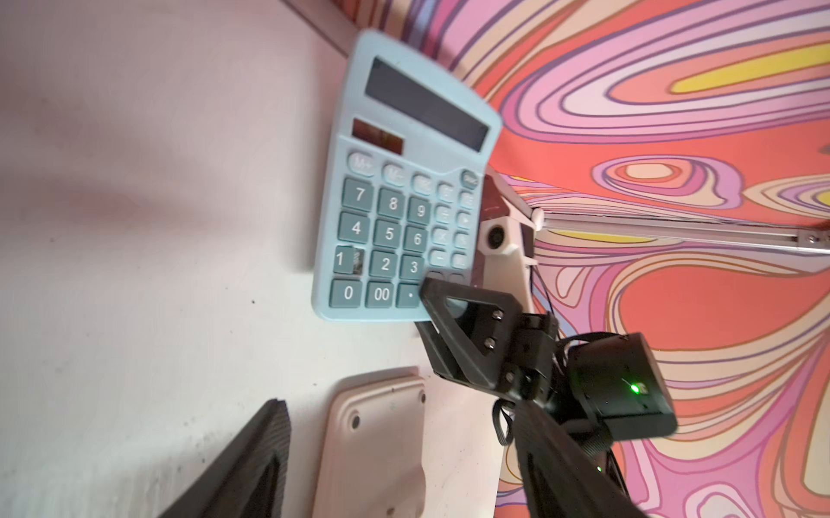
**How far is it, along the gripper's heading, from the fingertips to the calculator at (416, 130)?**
5.2 inches

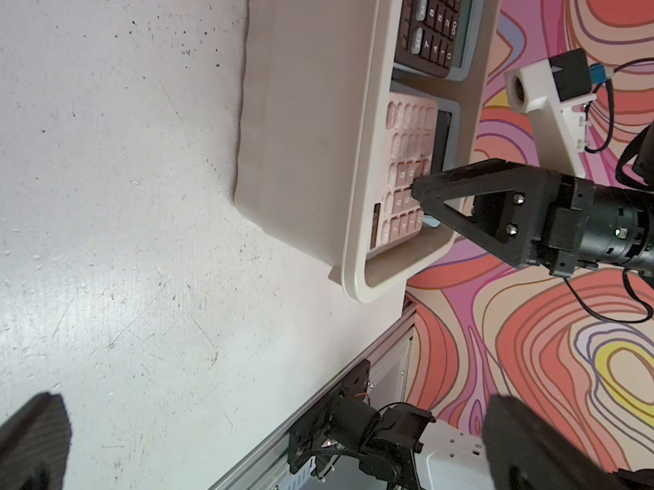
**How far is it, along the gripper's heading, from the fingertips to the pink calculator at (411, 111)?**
9.6 inches

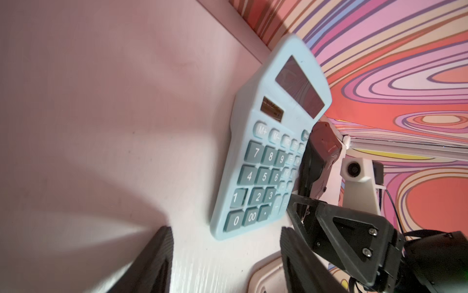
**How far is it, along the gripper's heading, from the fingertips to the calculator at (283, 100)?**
2.4 inches

